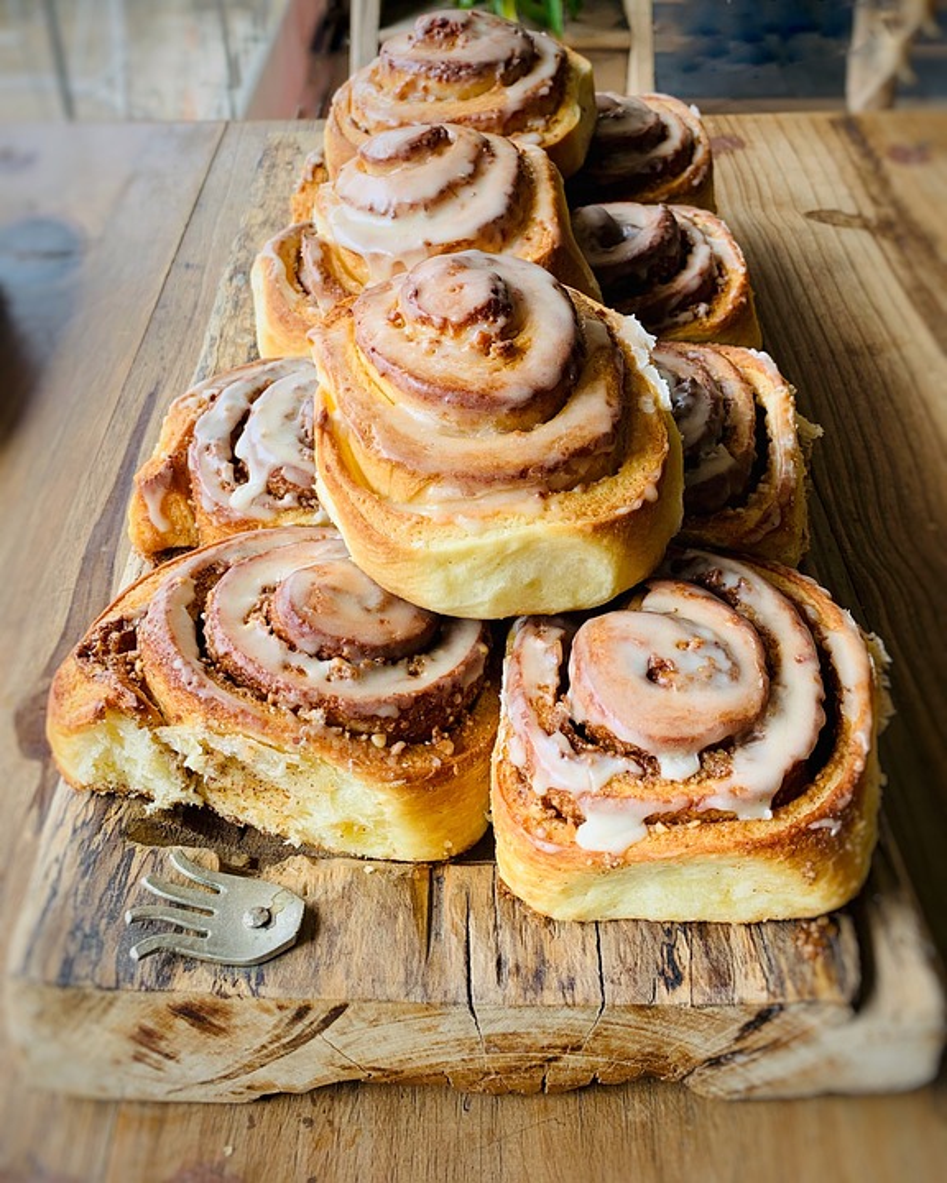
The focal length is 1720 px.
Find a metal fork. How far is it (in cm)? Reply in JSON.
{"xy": [219, 916], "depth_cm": 41.8}
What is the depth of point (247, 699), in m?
0.425
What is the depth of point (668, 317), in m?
0.558
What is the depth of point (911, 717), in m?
0.544
